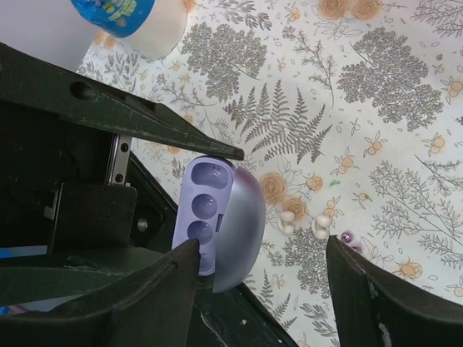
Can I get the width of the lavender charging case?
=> Around 45 mm, I'd say.
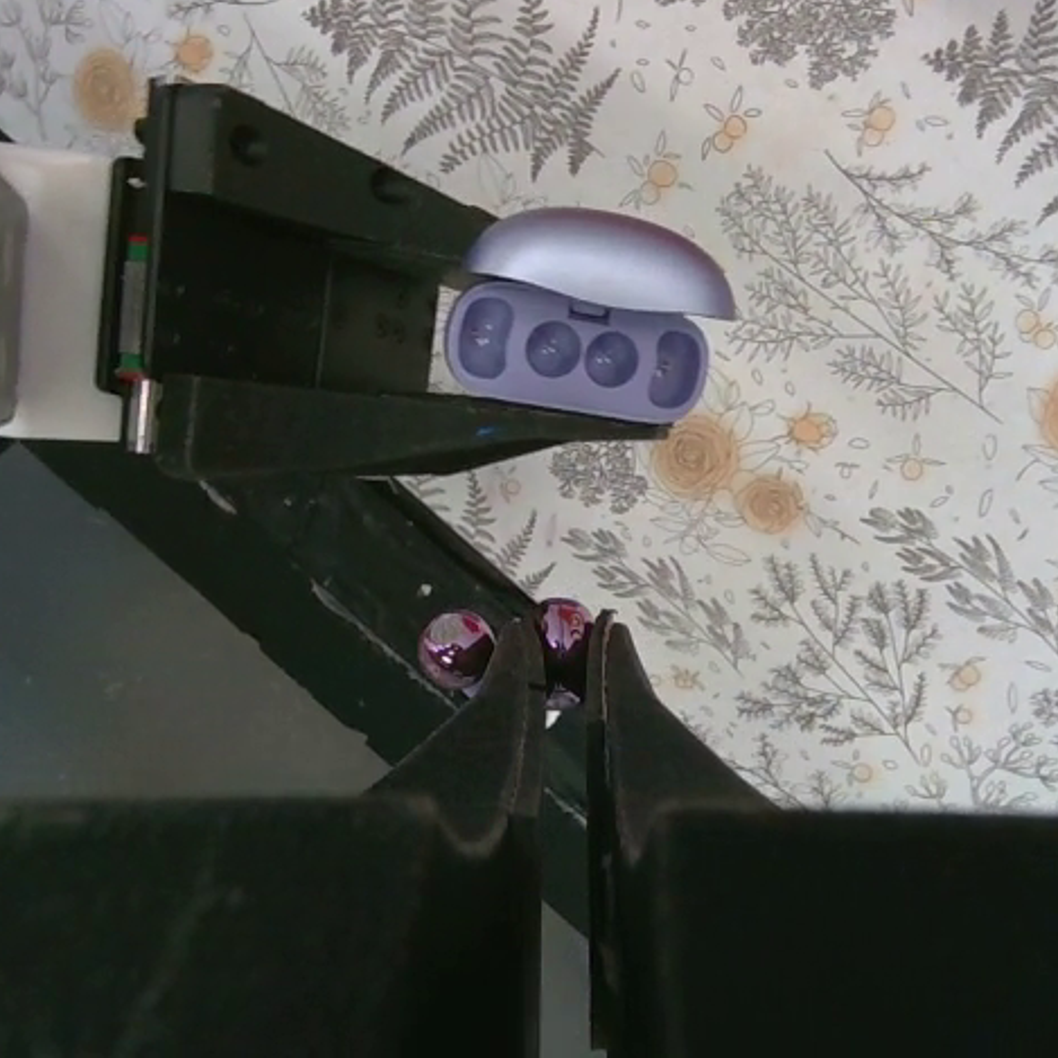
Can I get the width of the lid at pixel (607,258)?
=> Around 19 mm, I'd say.
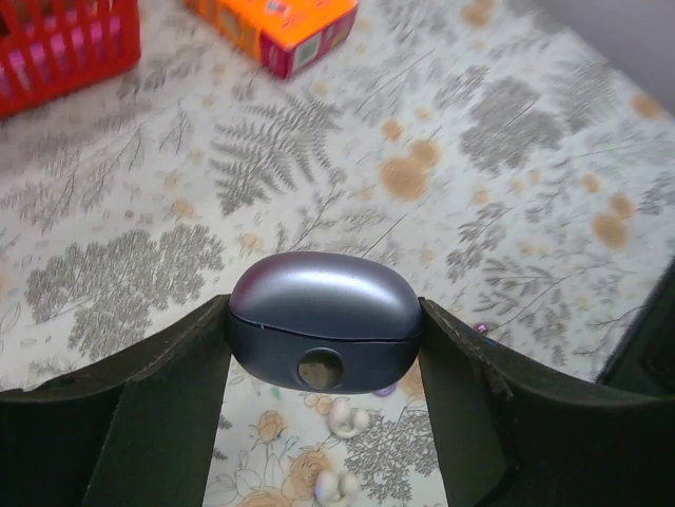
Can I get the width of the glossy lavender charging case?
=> Around 58 mm, I'd say.
